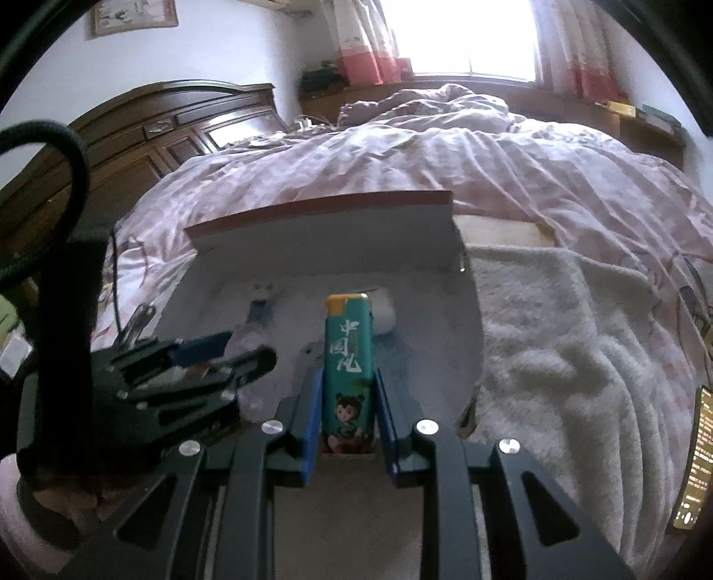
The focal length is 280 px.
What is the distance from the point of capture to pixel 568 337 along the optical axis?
0.164 metres

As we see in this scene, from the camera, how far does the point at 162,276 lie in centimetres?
40.7

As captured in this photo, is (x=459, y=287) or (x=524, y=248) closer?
(x=459, y=287)

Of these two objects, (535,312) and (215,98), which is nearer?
(535,312)

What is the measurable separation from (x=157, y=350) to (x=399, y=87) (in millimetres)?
2435

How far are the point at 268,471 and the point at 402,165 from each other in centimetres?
45.5

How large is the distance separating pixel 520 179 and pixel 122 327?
67.8cm

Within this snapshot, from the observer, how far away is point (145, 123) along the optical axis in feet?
2.506

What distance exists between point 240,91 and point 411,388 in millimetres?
1883

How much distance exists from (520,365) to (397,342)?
10.0 cm

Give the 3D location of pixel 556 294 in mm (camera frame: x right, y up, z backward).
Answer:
(195, 10, -196)

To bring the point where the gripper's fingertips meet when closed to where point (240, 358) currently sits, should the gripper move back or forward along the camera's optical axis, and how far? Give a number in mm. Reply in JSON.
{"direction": "forward", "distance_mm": 33}

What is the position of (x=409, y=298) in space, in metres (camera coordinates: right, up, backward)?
(0.057, 0.006, -0.237)

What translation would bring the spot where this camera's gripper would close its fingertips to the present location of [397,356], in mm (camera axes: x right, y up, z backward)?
(37, -1, -64)

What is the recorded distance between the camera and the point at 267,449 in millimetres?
71

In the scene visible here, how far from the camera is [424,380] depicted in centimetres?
18.6

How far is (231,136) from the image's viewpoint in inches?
47.08

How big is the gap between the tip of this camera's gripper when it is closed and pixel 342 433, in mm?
30

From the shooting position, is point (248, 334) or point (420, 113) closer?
point (248, 334)

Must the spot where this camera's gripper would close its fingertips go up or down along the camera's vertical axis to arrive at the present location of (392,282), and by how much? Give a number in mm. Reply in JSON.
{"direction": "up", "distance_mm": 57}

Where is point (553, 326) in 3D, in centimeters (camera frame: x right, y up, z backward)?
(17.7, -1.8, -18.1)

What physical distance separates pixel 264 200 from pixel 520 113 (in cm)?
229.8

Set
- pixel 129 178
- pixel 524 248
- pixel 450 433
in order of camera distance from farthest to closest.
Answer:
pixel 129 178, pixel 524 248, pixel 450 433

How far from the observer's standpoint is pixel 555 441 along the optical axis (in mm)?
128

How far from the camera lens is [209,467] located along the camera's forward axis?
63mm

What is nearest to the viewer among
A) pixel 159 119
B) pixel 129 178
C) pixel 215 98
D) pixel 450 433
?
pixel 450 433

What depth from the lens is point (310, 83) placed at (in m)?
1.797
